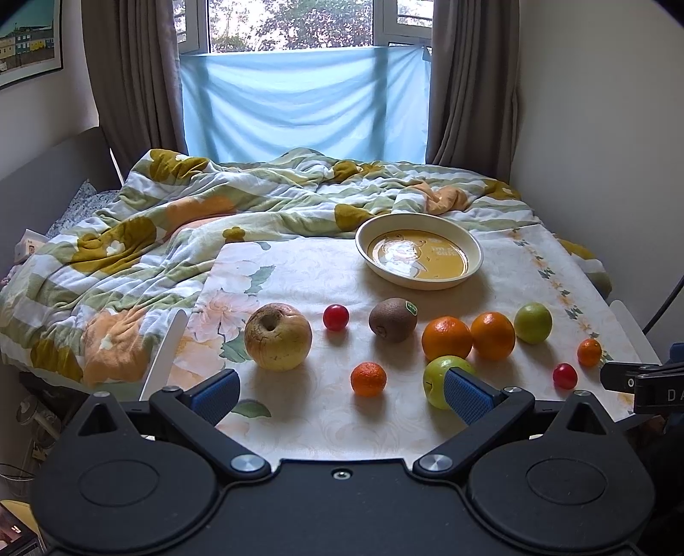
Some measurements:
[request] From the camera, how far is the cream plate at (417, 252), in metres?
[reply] Maybe 0.494 metres.
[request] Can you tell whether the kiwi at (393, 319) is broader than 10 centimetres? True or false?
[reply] False
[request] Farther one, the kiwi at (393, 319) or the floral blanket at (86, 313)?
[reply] I'd go with the floral blanket.
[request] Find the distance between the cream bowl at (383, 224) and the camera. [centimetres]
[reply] Around 52.6 centimetres.
